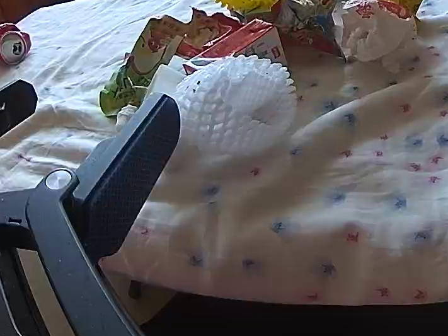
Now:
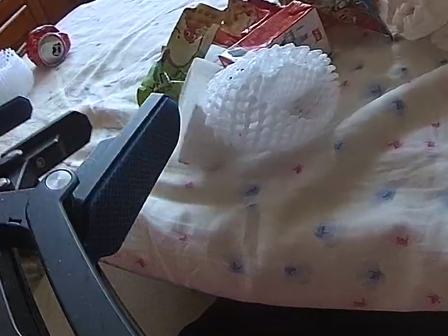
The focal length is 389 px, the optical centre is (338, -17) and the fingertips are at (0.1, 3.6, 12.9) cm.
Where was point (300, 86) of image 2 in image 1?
[261, 96]
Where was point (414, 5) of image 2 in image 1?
[368, 30]
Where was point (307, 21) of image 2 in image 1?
[268, 38]
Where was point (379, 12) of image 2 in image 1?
[334, 36]
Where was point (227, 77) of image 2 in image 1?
[196, 81]
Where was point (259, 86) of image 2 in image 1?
[226, 90]
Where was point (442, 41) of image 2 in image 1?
[392, 64]
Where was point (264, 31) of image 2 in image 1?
[226, 45]
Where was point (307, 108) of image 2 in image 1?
[266, 116]
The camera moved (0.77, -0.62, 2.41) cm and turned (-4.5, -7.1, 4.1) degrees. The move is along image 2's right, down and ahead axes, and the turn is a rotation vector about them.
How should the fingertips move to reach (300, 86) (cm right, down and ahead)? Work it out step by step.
Match in image 1: (261, 96)
Lens distortion: too large to triangulate
Estimated depth: about 21.8 cm
Right of the camera = (x - centre x) * depth / focal length = (300 - 338) * 21.8 / 389 = -2.1 cm
Down from the camera = (y - centre y) * depth / focal length = (86 - (-17)) * 21.8 / 389 = 5.8 cm
From the fingertips = (right, down, depth) - fingertips = (-2.1, 5.8, 21.8) - (0.1, 3.6, 12.9) = (-2.2, 2.2, 8.9) cm
Between the fingers? no
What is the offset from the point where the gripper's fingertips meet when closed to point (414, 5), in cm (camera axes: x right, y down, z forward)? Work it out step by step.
Match in image 1: (368, 30)
Lens distortion: small
Corrected for the turn = (368, 30) rotated by (4.5, 7.1, -4.1) degrees = (419, -4)
Disparity in y = -4 - 5 = -9 px, too small to triangulate
Estimated depth: about 27.3 cm
Right of the camera = (x - centre x) * depth / focal length = (414 - 338) * 27.3 / 389 = 5.3 cm
Down from the camera = (y - centre y) * depth / focal length = (5 - (-17)) * 27.3 / 389 = 1.5 cm
From the fingertips = (right, down, depth) - fingertips = (5.3, 1.5, 27.3) - (0.1, 3.6, 12.9) = (5.2, -2.1, 14.4) cm
Between the fingers? no
